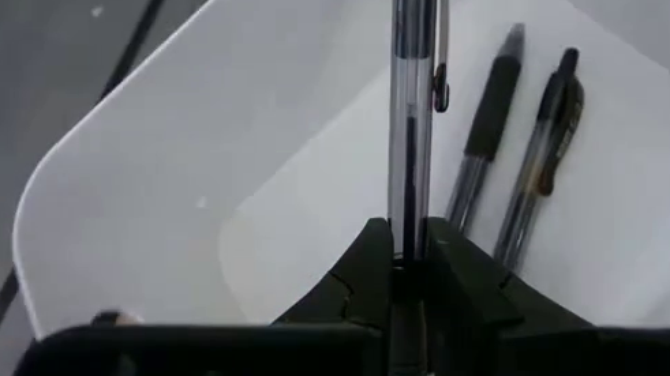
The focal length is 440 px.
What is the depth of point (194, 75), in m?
0.14
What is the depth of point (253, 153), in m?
0.19
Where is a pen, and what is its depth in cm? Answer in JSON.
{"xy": [561, 105], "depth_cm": 15.6}
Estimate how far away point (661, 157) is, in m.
0.15
